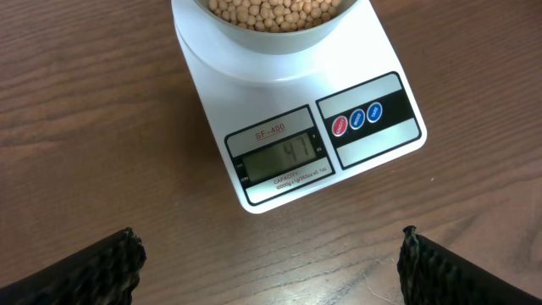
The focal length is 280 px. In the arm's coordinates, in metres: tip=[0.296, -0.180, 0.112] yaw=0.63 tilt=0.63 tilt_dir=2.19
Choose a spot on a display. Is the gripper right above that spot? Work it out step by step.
Display: pixel (269, 161)
Spot straight below the gripper: (270, 224)
Error right in the image ≈ -0.001 m
Error up in the image ≈ 0.046 m
Image right, in the arm's axes = (cos(yaw), sin(yaw)) = (cos(0.63), sin(0.63)) = (0.808, 0.589)
Image up, in the arm's axes = (-sin(yaw), cos(yaw)) = (-0.589, 0.808)
Move = error right × image right + error up × image up = -0.001 × (0.808, 0.589) + 0.046 × (-0.589, 0.808) = (-0.028, 0.037) m
Target = tip + move = (0.296, -0.180) + (-0.028, 0.037) = (0.268, -0.143) m
Length of the move = √((-0.028)² + 0.037²) = 0.046 m
Lined up (within 0.02 m)? 0.046 ≥ 0.02, so no
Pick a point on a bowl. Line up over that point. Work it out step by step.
Bowl: pixel (266, 42)
Spot straight below the gripper: (270, 224)
Error right in the image ≈ -0.004 m
Error up in the image ≈ 0.114 m
Image right, in the arm's axes = (cos(yaw), sin(yaw)) = (cos(0.63), sin(0.63)) = (0.808, 0.589)
Image up, in the arm's axes = (-sin(yaw), cos(yaw)) = (-0.589, 0.808)
Move = error right × image right + error up × image up = -0.004 × (0.808, 0.589) + 0.114 × (-0.589, 0.808) = (-0.070, 0.090) m
Target = tip + move = (0.296, -0.180) + (-0.070, 0.090) = (0.226, -0.090) m
Length of the move = √((-0.070)² + 0.090²) = 0.114 m
Lined up to begin with (within 0.02 m)? 0.114 ≥ 0.02, so no
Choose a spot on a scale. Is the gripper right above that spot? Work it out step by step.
Scale: pixel (313, 113)
Spot straight below the gripper: (270, 224)
Error right in the image ≈ 0.031 m
Error up in the image ≈ 0.082 m
Image right, in the arm's axes = (cos(yaw), sin(yaw)) = (cos(0.63), sin(0.63)) = (0.808, 0.589)
Image up, in the arm's axes = (-sin(yaw), cos(yaw)) = (-0.589, 0.808)
Move = error right × image right + error up × image up = 0.031 × (0.808, 0.589) + 0.082 × (-0.589, 0.808) = (-0.023, 0.085) m
Target = tip + move = (0.296, -0.180) + (-0.023, 0.085) = (0.273, -0.095) m
Length of the move = √((-0.023)² + 0.085²) = 0.088 m
Lined up (within 0.02 m)? 0.088 ≥ 0.02, so no
